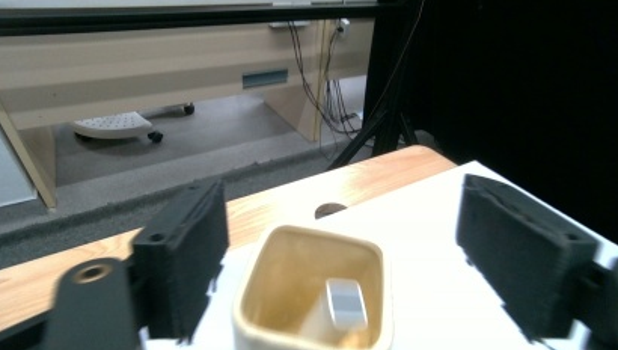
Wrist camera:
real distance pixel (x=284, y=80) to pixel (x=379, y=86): 0.40 meters
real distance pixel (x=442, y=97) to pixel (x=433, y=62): 0.14 meters
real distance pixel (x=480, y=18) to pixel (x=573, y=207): 0.65 meters
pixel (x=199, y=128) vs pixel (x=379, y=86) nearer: Pixel (x=379, y=86)
